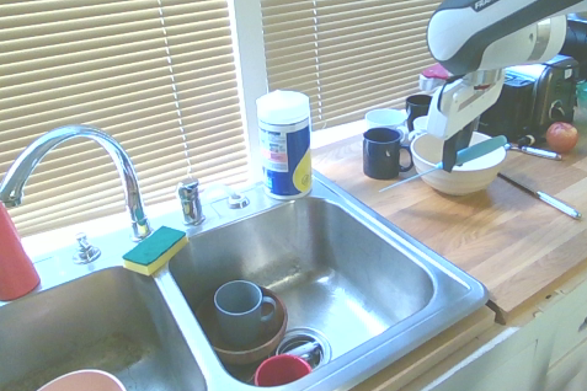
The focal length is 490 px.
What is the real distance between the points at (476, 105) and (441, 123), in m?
0.104
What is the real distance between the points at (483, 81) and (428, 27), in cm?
15.7
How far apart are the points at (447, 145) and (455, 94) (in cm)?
13.4
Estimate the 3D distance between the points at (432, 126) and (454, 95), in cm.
5.7
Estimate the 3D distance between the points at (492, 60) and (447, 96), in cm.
11.5
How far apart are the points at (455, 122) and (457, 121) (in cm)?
0.4
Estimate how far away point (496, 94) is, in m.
0.841
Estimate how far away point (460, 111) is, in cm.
75.0
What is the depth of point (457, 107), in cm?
74.0
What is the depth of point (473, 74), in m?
0.729
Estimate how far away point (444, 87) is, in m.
0.714
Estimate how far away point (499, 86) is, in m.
0.836
